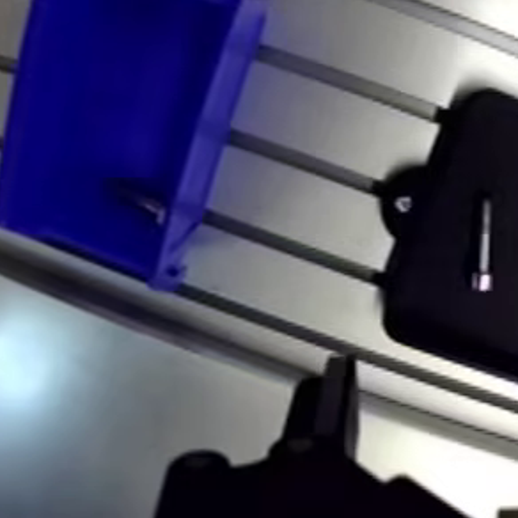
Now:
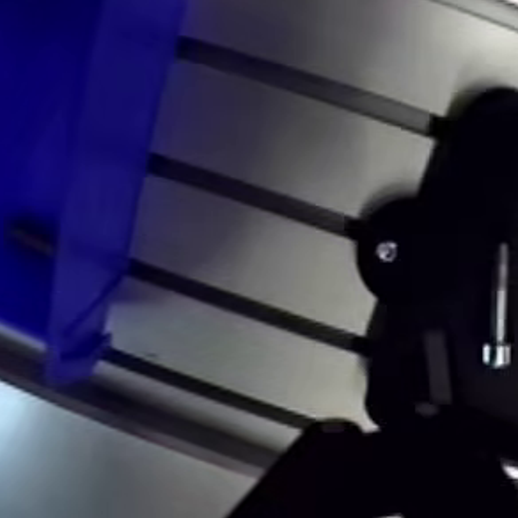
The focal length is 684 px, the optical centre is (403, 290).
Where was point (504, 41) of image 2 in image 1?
[491, 56]
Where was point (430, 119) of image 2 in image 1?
[436, 110]
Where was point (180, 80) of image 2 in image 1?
[255, 75]
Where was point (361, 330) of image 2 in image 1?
[380, 267]
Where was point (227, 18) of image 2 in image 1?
[294, 32]
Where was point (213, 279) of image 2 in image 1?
[269, 226]
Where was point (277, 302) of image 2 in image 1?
[318, 244]
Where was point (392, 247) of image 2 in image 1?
[408, 201]
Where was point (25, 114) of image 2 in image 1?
[129, 94]
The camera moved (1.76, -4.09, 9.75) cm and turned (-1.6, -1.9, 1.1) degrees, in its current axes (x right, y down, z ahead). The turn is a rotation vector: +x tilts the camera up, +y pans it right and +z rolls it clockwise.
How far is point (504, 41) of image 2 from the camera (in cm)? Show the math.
Same point in image 1: (491, 56)
Lens distortion: too large to triangulate
Depth ≈ 23.7 cm
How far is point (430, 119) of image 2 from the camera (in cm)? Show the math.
Same point in image 1: (436, 110)
Lens distortion: too large to triangulate
Depth ≈ 25.8 cm
